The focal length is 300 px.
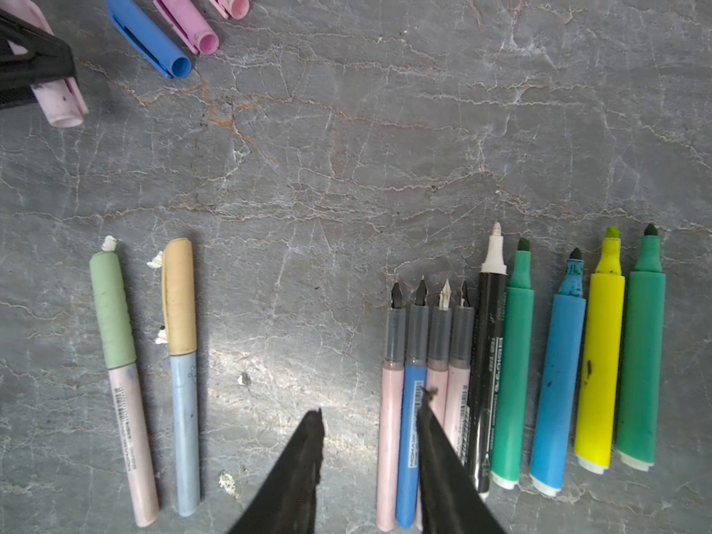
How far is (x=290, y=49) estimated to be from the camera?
0.18 metres

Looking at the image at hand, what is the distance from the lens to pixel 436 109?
17.4 cm

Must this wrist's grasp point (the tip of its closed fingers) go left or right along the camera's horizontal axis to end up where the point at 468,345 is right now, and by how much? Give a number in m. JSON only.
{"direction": "right", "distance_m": 0.058}

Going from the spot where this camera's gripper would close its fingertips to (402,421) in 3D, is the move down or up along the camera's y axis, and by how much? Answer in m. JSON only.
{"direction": "down", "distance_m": 0.029}

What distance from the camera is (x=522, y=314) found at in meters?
0.16

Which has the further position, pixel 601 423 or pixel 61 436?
pixel 61 436

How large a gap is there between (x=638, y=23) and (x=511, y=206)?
133mm

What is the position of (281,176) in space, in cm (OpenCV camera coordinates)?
(-4.3, -5.0, 17.6)

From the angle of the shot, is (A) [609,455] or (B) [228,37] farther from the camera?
(B) [228,37]

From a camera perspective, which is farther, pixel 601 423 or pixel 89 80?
pixel 89 80

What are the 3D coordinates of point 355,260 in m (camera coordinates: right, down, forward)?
(0.000, -0.004, 0.174)

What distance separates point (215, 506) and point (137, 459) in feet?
0.16

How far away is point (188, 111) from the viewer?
0.18 m

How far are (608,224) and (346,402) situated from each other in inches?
7.04

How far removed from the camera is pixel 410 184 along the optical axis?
17.4cm

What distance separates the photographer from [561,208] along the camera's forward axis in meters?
0.17

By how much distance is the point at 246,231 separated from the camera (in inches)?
6.94

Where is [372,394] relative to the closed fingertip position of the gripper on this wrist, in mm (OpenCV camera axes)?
(7, 20, 77)

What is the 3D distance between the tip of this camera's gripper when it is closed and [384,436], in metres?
0.08

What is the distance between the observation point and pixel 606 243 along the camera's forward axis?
0.531ft

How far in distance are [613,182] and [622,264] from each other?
45 millimetres

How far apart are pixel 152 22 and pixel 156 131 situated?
5.5 cm

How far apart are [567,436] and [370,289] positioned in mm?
123

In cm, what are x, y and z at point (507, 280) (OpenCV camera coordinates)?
(8.7, 0.7, 17.0)

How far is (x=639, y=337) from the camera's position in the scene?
15.5cm
